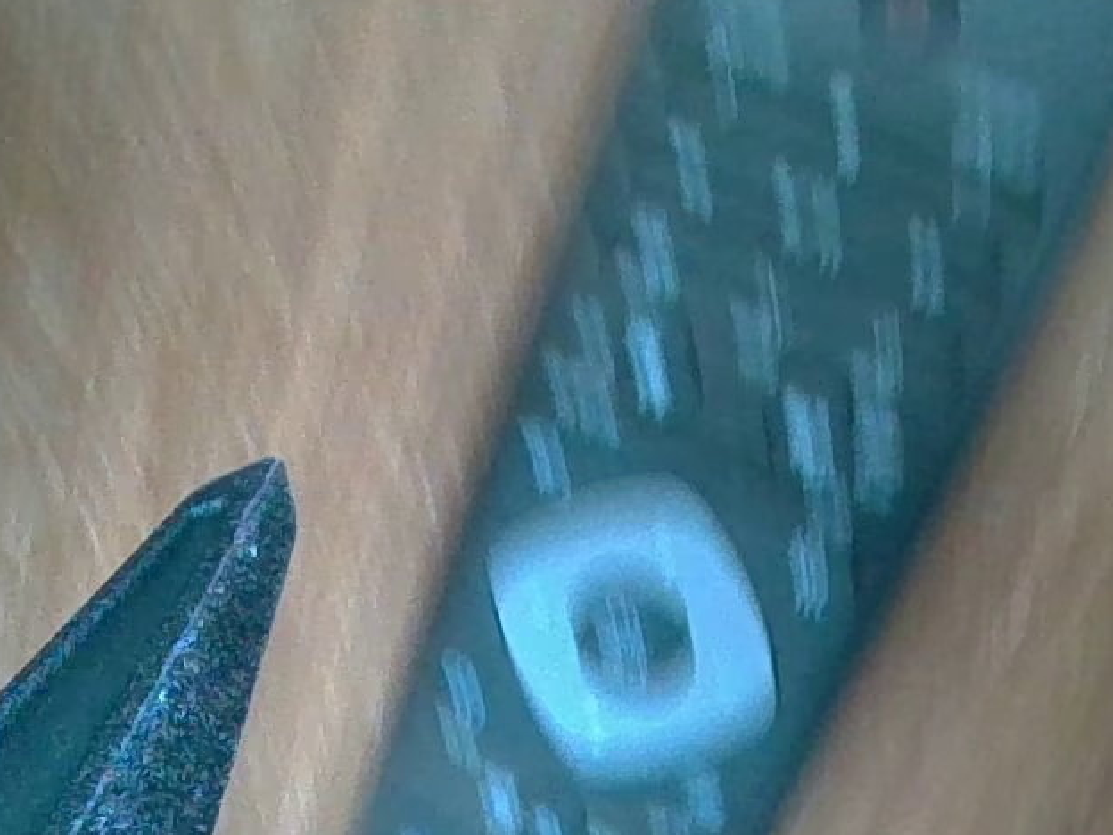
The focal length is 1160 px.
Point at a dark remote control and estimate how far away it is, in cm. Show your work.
Position in the image: (666, 611)
Edge pixels: (488, 468), (874, 627)
Apparent size = √((874 − 488)² + (627 − 468)²) = 417 px
Actual size ≈ 4.7 cm
Distance from the camera = focal length × actual size / apparent size = 1160 × 4.7 / 417 = 13.1 cm
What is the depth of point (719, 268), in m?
0.120
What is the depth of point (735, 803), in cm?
14.0
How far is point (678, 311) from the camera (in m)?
0.122
